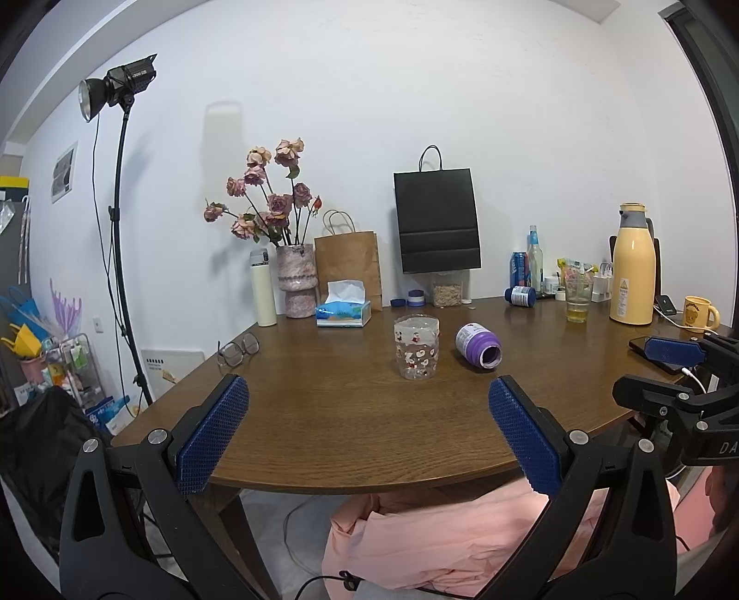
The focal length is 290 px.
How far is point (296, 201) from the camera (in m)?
0.795
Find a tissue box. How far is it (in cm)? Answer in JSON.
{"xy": [343, 312], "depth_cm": 76.4}
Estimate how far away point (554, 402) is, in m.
0.305
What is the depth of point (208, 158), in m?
0.933
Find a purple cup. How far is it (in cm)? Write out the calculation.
Position in the image: (478, 345)
Edge pixels: (465, 360), (493, 332)
Size in pixels = √((493 - 465)² + (360 - 332)²) = 40 px
Real size ≈ 6.5 cm
Depth = focal length × real size / size in pixels = 290 × 6.5 / 40 = 47.1 cm
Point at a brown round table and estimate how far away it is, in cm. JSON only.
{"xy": [324, 416], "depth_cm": 35.5}
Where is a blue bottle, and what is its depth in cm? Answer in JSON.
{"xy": [521, 296], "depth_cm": 80.0}
